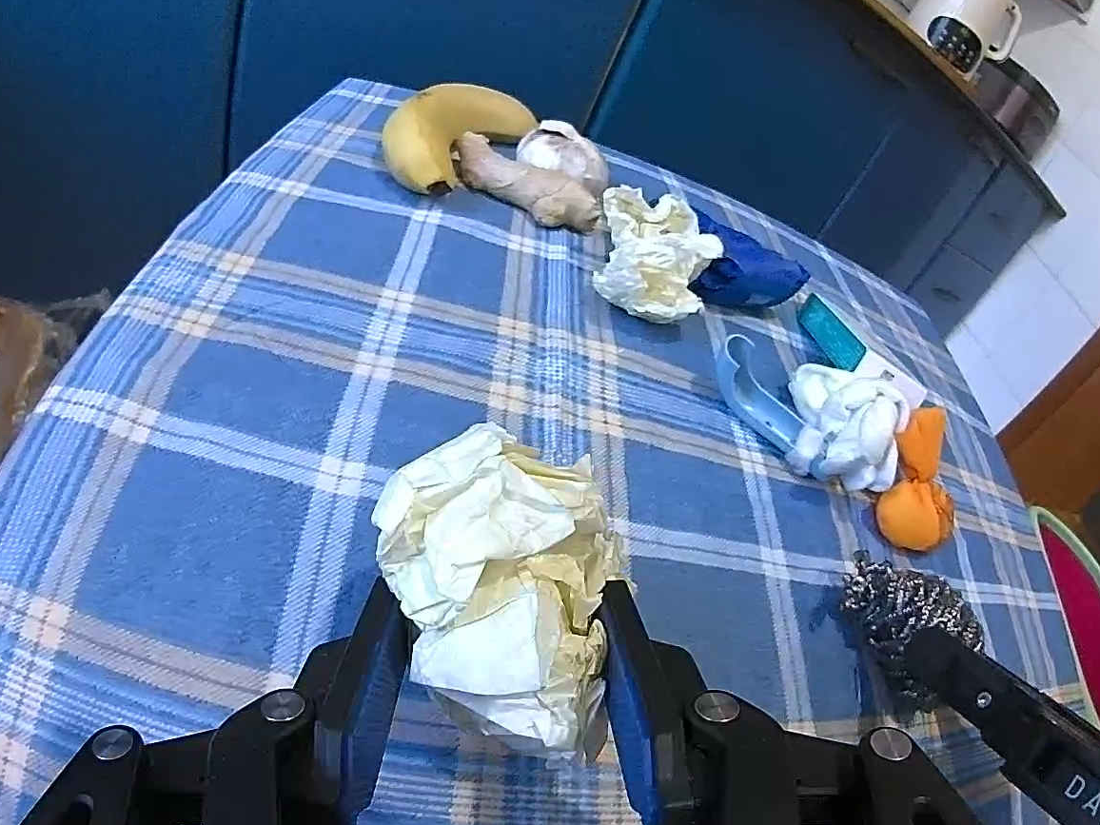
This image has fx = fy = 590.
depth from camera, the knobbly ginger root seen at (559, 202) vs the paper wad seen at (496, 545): farther
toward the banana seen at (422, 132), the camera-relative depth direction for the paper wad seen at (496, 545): farther
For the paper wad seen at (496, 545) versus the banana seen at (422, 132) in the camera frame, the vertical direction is down.
